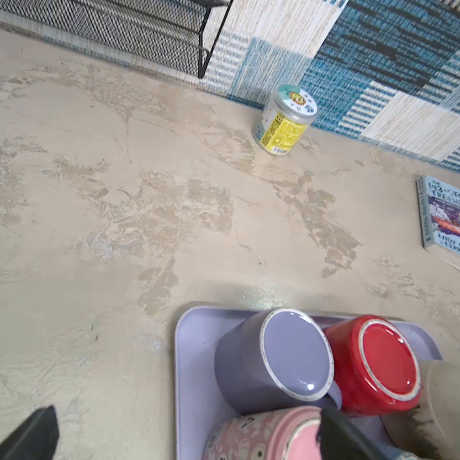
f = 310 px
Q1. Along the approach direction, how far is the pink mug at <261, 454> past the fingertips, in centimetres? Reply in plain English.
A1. The gripper's remaining advance to be level with the pink mug at <261, 454> is 5.4 cm.

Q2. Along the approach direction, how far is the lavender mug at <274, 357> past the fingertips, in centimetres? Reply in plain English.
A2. The gripper's remaining advance to be level with the lavender mug at <274, 357> is 12.2 cm.

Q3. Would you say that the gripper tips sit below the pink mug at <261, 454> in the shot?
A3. No.

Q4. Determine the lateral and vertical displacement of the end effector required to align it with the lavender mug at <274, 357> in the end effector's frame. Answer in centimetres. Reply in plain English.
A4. In the end effector's frame, pointing the fingers straight at the lavender mug at <274, 357> calls for a shift of 7.6 cm right and 12.8 cm down.

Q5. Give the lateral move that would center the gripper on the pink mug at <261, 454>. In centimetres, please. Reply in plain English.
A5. The arm's lateral step to align the jaws with the pink mug at <261, 454> is 5.0 cm right.

